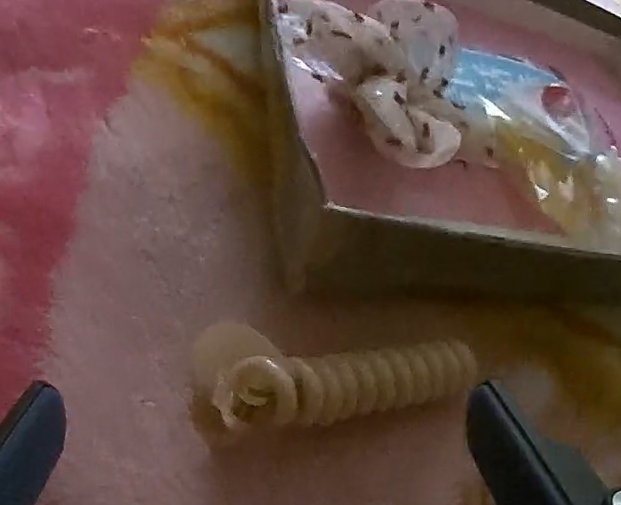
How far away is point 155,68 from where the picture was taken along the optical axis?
205mm

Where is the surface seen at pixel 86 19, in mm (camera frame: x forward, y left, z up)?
(212, 97, 103)

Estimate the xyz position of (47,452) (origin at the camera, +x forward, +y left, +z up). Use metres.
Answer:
(0.096, 0.052, -0.041)

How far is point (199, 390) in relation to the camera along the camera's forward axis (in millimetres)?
137

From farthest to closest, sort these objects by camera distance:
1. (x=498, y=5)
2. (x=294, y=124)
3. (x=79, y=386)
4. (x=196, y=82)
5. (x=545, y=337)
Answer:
(x=498, y=5) > (x=196, y=82) > (x=545, y=337) > (x=294, y=124) > (x=79, y=386)

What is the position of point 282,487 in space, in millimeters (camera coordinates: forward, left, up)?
(128, 6, -59)

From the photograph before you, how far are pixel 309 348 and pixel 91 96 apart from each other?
0.401ft

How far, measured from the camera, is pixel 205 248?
0.164 meters

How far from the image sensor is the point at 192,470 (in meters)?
0.124

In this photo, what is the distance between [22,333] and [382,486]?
104 mm

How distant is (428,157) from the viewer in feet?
0.551

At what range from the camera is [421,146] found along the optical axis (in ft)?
0.575

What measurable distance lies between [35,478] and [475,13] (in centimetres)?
34.6

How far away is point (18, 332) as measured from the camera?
0.129 meters

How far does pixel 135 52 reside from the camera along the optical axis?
0.682 ft

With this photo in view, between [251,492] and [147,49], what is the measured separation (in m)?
0.176

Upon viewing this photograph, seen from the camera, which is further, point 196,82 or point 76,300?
point 196,82

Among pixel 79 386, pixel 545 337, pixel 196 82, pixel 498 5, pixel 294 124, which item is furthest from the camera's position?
pixel 498 5

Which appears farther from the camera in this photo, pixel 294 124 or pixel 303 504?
pixel 294 124

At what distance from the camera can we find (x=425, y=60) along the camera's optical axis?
0.217m

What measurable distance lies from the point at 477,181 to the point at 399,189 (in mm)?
41

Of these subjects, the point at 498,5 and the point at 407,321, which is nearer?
the point at 407,321

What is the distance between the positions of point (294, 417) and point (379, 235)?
52mm
